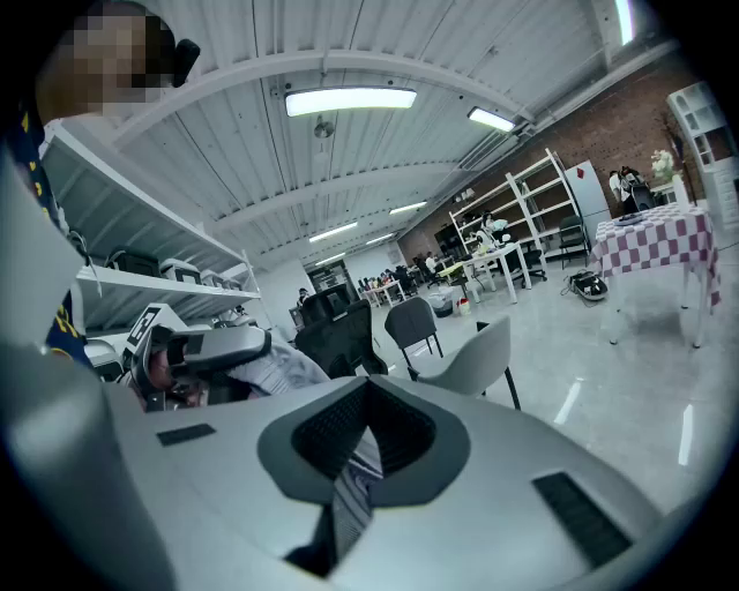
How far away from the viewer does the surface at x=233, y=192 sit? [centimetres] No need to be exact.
191 cm

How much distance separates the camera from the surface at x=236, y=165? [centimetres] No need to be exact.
153 cm

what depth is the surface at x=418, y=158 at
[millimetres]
3044 mm

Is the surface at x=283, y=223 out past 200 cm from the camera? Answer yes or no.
yes

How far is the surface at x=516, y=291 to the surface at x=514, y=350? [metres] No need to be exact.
1.64 m

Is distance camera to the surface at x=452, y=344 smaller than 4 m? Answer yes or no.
yes

